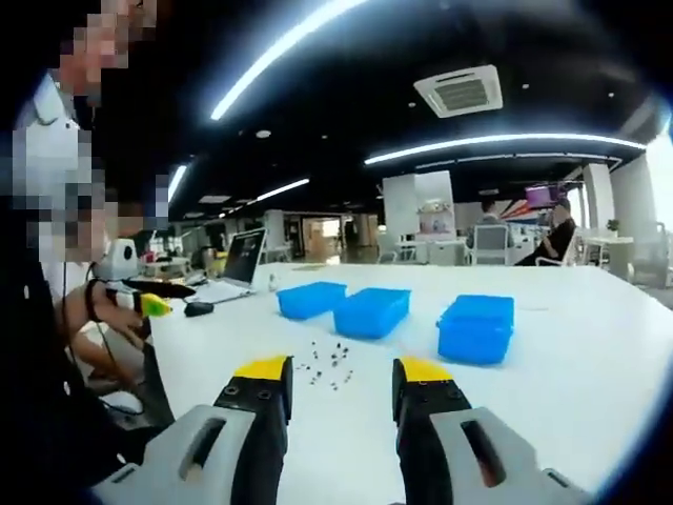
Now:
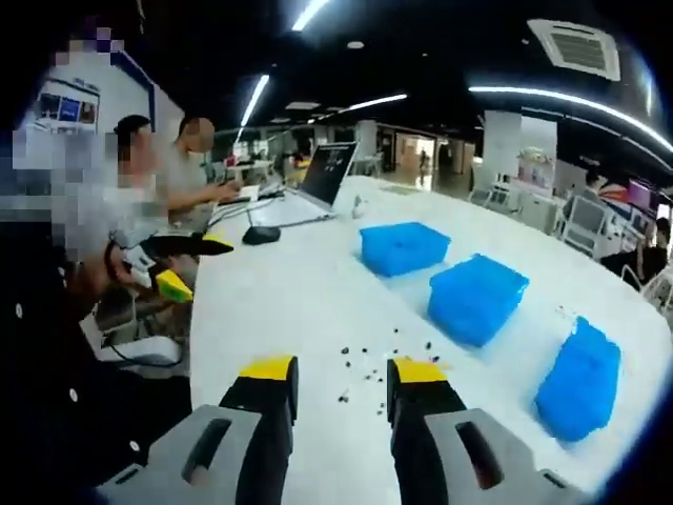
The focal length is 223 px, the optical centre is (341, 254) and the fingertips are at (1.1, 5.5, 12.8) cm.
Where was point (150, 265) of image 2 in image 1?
[134, 291]
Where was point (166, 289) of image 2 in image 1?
[149, 306]
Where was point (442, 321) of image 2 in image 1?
[347, 332]
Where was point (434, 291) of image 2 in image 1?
[336, 315]
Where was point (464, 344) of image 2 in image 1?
[367, 340]
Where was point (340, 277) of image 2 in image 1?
[266, 327]
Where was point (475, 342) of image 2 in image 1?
[375, 336]
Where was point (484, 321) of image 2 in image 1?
[379, 322]
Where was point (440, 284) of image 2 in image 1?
[339, 310]
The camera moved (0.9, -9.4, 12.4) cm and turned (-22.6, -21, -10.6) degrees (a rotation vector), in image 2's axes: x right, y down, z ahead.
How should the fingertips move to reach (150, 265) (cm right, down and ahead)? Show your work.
Match in image 1: (134, 291)
Lens distortion: too large to triangulate
Depth ~ 18.7 cm
Right of the camera ~ -22.0 cm
Down from the camera ~ 1.3 cm
Offset = (right, down, depth) - fingertips = (-22.0, 1.3, 18.7) - (1.1, 5.5, 12.8) = (-23.1, -4.2, 5.9) cm
Between the fingers? no
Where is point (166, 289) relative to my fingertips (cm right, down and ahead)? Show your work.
Match in image 1: (149, 306)
Lens distortion: too large to triangulate
Depth ~ 17.9 cm
Right of the camera ~ -18.4 cm
Down from the camera ~ 3.7 cm
Offset = (right, down, depth) - fingertips = (-18.4, 3.7, 17.9) - (1.1, 5.5, 12.8) = (-19.5, -1.8, 5.1) cm
Between the fingers? no
